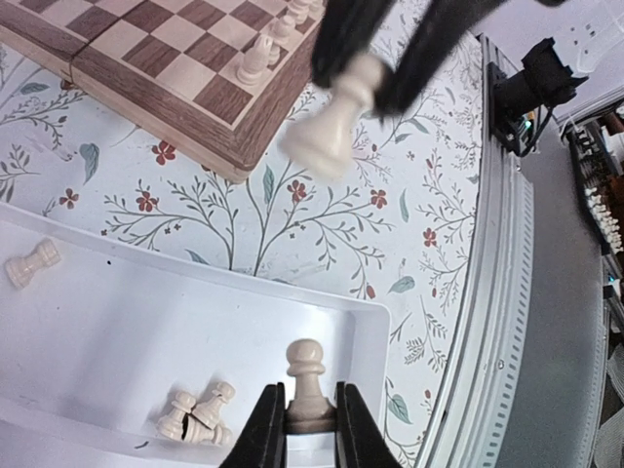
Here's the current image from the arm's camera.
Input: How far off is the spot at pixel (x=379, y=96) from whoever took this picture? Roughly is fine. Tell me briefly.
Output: From where the picture was taken, the spot at pixel (x=379, y=96) is about 6 cm away.
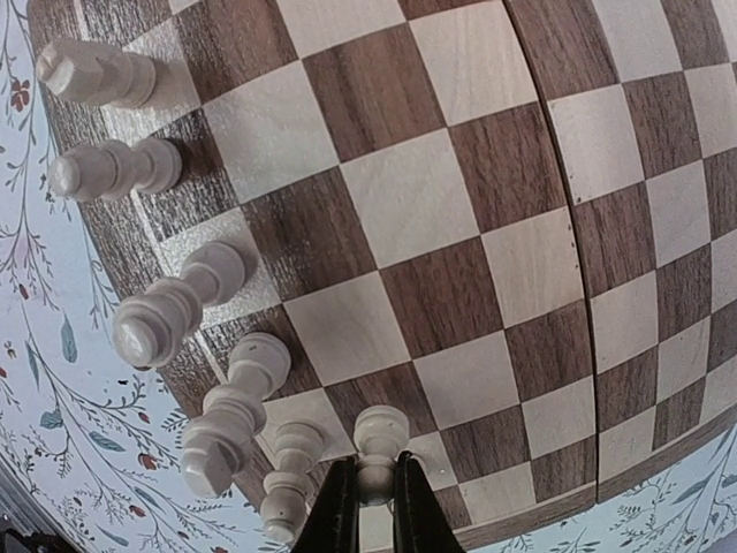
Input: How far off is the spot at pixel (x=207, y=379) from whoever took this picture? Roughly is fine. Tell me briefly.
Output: From where the picture was taken, the spot at pixel (x=207, y=379) is about 12 cm away.
